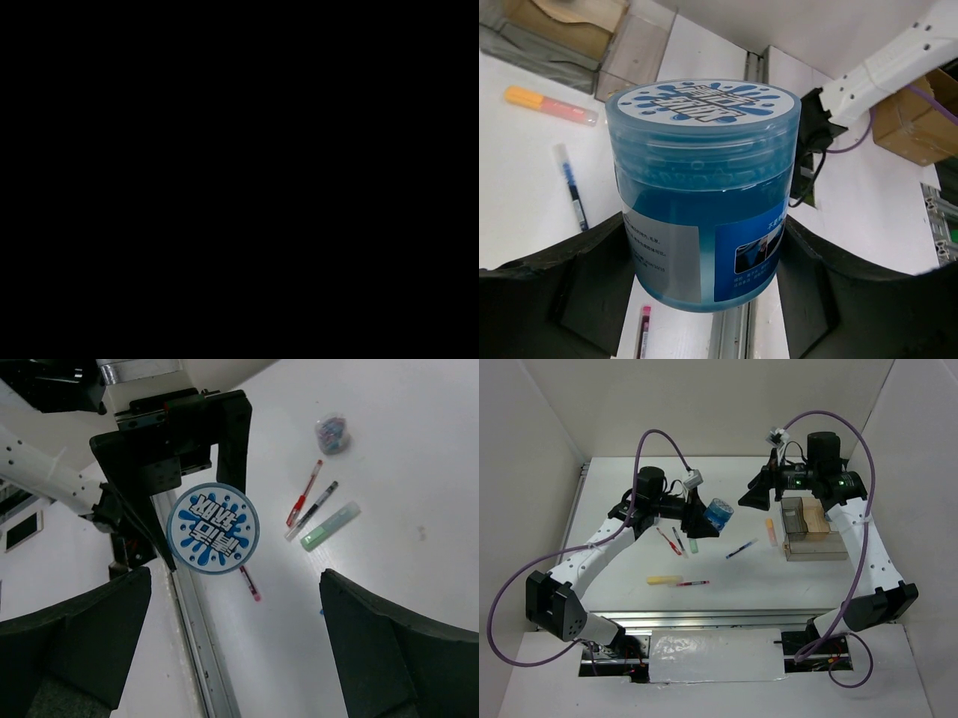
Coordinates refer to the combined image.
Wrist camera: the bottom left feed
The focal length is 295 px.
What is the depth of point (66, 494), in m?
0.51
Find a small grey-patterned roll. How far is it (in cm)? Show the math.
Pixel: (332, 433)
Opposite edges: (328, 417), (337, 453)
Apparent size = sqrt((337 - 328)^2 + (453 - 417)^2) = 37 px
Physical size: about 6.9 cm
Distance from the camera = focal length * physical size / apparent size = 295 * 6.9 / 37 = 55.0 cm
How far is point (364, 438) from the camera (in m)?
0.56
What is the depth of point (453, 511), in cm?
45.9
